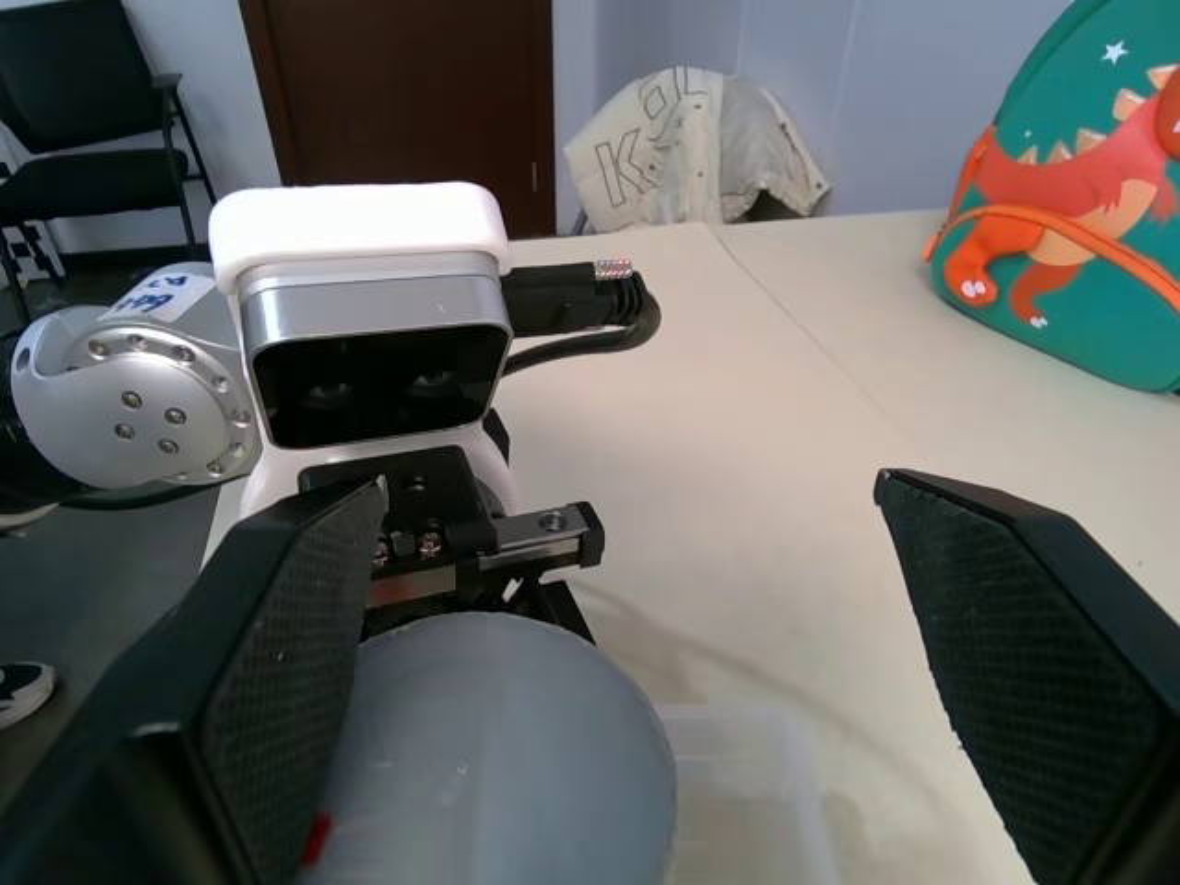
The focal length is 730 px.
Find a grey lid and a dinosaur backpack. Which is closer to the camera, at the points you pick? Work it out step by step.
Grey lid: at (483, 755), depth ≈ 8.1 cm
Dinosaur backpack: at (1081, 203), depth ≈ 48.0 cm
Comparison: 8.1 < 48.0
Closer: grey lid
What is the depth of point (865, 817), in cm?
25.0
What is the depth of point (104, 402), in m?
0.20
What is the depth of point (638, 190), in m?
1.37
